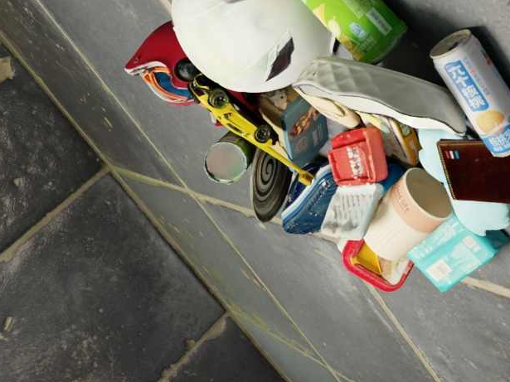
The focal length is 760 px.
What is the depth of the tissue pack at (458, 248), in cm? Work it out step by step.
Edges: (434, 285), (500, 230)
True size across the line of sight ≈ 12.1 cm
Apparent size = √((500 − 434)² + (285 − 230)²) = 86 px
Distance = focal length × true size ÷ apparent size = 760 × 12.1 ÷ 86 = 106.9 cm
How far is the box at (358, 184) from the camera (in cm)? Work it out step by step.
Edges: (362, 128), (350, 240)
True size across the line of sight ≈ 16.1 cm
Apparent size = √((362 − 350)² + (240 − 128)²) = 113 px
Distance = focal length × true size ÷ apparent size = 760 × 16.1 ÷ 113 = 108.3 cm
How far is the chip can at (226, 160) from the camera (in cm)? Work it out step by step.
Edges: (242, 138), (213, 180)
True size across the line of sight ≈ 8.9 cm
Apparent size = √((242 − 213)² + (180 − 138)²) = 51 px
Distance = focal length × true size ÷ apparent size = 760 × 8.9 ÷ 51 = 132.6 cm
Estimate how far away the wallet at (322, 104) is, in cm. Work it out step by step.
Edges: (293, 87), (361, 122)
True size across the line of sight ≈ 11.0 cm
Apparent size = √((361 − 293)² + (122 − 87)²) = 76 px
Distance = focal length × true size ÷ apparent size = 760 × 11.0 ÷ 76 = 110.0 cm
